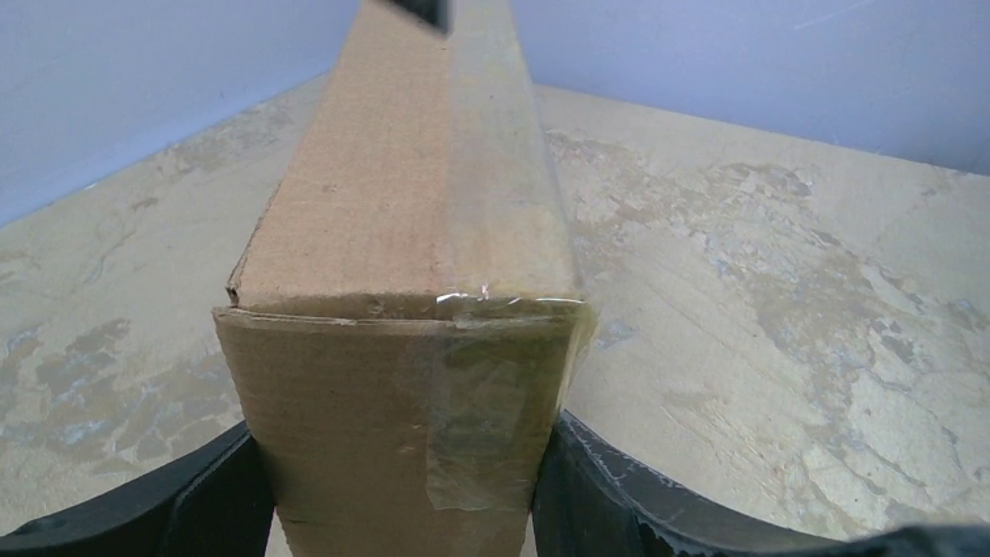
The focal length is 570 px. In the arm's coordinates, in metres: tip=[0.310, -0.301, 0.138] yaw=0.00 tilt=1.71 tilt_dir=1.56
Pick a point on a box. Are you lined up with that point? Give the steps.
Box: at (404, 324)
Where the gripper would land if it went straight down: (412, 411)
Error right in the image ≈ 0.003 m
Error up in the image ≈ -0.027 m, ignoring height (the point only appears above the landing spot because of the viewpoint)
Image right, in the arm's axes = (cos(yaw), sin(yaw)) = (cos(0.00), sin(0.00)) = (1.000, 0.000)
Image up, in the arm's axes = (-sin(yaw), cos(yaw)) = (0.000, 1.000)
Move = error right × image right + error up × image up = 0.003 × (1.000, 0.000) + (-0.027) × (0.000, 1.000) = (0.003, -0.027) m
Target = tip + move = (0.310, -0.301) + (0.003, -0.027) = (0.313, -0.328) m
Distance to move = √(0.003² + (-0.027)²) = 0.027 m
Lined up (within 0.02 m)? 0.027 ≥ 0.02, so no
